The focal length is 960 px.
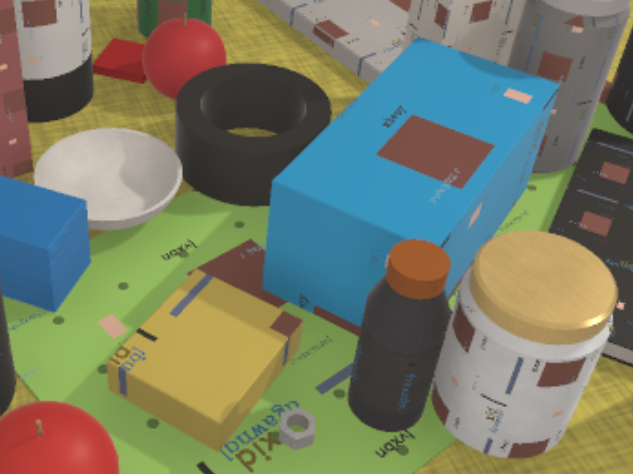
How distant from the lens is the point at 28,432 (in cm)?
44.2

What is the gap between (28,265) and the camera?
1.846 feet

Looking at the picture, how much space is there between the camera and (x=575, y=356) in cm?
48.6

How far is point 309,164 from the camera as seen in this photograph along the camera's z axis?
57.3 cm

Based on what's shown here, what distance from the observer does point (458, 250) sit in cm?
58.8

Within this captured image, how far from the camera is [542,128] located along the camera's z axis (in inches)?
26.65

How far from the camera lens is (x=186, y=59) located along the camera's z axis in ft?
2.385

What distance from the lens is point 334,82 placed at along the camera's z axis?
80.9 centimetres
